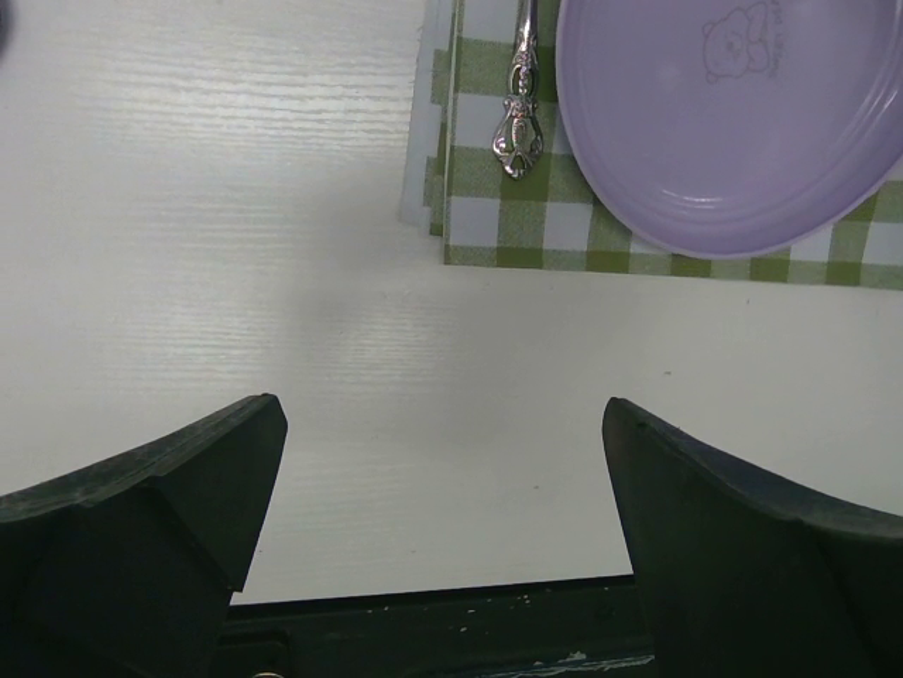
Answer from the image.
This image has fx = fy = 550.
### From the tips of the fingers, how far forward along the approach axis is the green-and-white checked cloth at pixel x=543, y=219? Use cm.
15.0

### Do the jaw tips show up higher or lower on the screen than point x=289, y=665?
higher

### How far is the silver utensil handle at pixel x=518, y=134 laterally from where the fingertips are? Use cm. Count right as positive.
3.2

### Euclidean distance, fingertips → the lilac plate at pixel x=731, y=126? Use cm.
23.9

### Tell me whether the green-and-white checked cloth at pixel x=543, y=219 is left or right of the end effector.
right

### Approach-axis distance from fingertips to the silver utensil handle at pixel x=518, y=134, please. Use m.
0.170

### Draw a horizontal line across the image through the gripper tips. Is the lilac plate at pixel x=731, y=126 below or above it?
above

